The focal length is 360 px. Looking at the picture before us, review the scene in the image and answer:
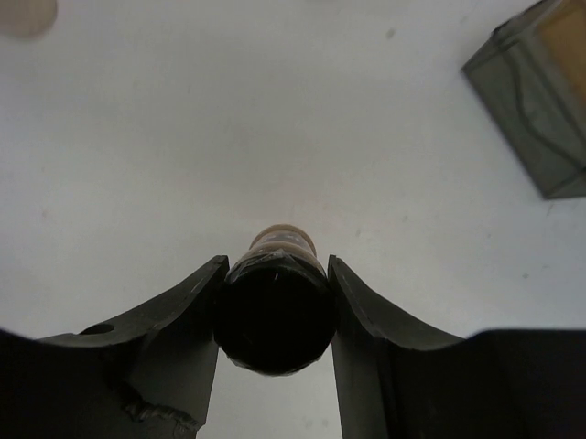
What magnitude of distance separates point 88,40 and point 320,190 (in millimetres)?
269

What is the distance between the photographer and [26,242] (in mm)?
337

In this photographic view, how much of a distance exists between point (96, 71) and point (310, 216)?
250 millimetres

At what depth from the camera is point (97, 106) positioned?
34.2 cm

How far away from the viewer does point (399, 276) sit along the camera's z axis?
0.340 meters

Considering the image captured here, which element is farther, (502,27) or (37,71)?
(37,71)

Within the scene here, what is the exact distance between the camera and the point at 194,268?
1.109ft

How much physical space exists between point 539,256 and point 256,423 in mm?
313

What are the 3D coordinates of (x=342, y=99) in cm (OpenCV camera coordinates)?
(4.8, -12.1, 34.5)

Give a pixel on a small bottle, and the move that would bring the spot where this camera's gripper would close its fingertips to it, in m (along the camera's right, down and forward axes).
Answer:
(275, 315), offset (0.000, 0.013, -0.030)

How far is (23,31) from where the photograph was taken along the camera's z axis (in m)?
0.333

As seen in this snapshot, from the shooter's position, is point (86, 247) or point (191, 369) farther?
point (86, 247)

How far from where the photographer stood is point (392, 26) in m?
0.348

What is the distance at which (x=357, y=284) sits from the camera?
0.363 ft

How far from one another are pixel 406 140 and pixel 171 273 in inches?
10.12

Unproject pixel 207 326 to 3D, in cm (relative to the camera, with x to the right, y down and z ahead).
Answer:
(-2.7, 3.2, 11.2)

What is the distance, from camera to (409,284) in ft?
1.114

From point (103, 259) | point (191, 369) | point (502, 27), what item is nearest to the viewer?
point (191, 369)
